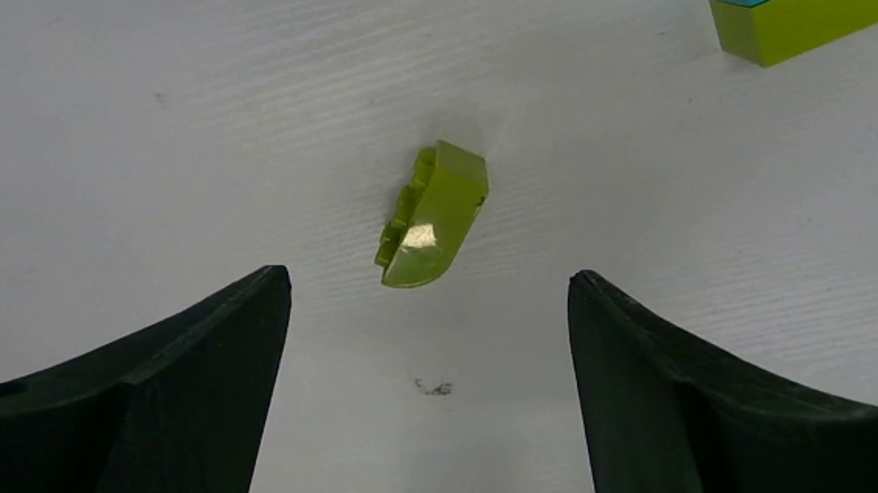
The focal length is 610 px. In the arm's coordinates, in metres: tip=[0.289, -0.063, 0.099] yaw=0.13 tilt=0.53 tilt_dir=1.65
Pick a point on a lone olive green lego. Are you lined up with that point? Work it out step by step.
Lone olive green lego: pixel (432, 216)
Where the gripper would land: (426, 210)
Offset right in the image ≈ 0.002 m
Offset up in the image ≈ -0.002 m
Image right, in the arm's axes = (cos(yaw), sin(yaw)) = (cos(0.13), sin(0.13)) = (0.992, 0.130)
Image up, in the arm's axes = (-sin(yaw), cos(yaw)) = (-0.130, 0.992)
Move = offset right × image right + offset up × image up = 0.002 × (0.992, 0.130) + (-0.002) × (-0.130, 0.992) = (0.002, -0.002) m
Target = tip + move = (0.289, -0.063) + (0.002, -0.002) = (0.291, -0.065) m
Length of the move = √(0.002² + (-0.002)²) = 0.003 m
Lined up (within 0.02 m)? 0.003 < 0.02, so yes
